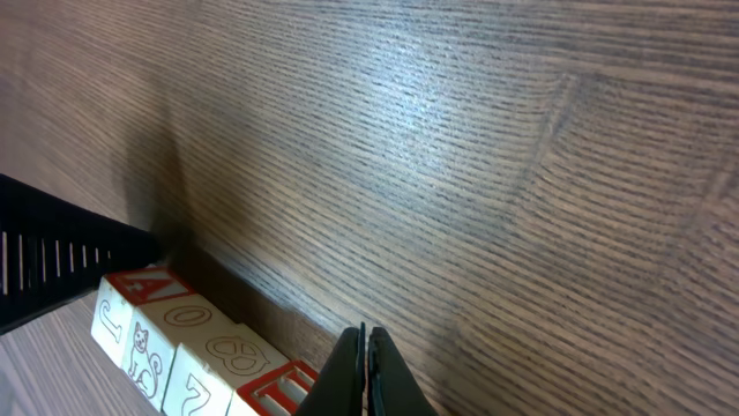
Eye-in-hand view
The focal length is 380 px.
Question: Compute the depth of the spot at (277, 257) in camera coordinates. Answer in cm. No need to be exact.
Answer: 15

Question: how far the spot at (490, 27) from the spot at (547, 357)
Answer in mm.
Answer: 92

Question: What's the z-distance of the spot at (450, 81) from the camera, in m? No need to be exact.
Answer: 0.11

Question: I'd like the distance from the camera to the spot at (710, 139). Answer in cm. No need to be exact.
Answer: 8

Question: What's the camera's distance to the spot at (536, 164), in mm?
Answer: 100

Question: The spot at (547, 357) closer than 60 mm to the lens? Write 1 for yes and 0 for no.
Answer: 0

